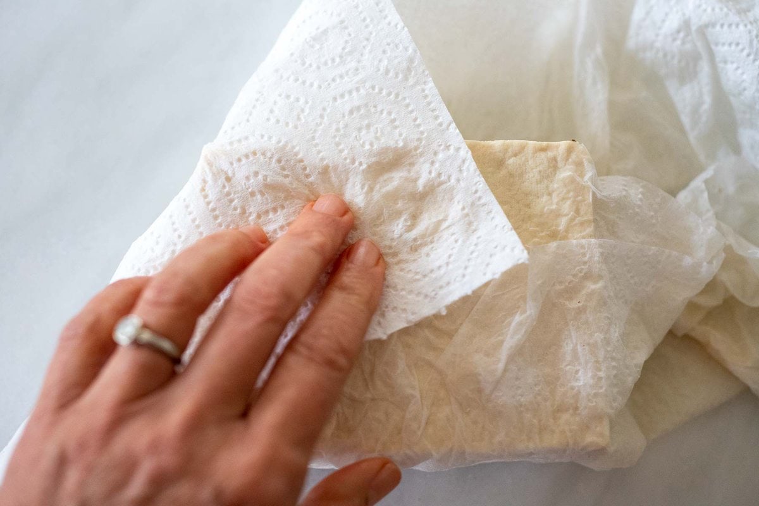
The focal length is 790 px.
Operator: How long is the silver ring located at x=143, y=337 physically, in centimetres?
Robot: 2.2
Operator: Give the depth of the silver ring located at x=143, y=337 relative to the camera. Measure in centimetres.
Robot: 24.0
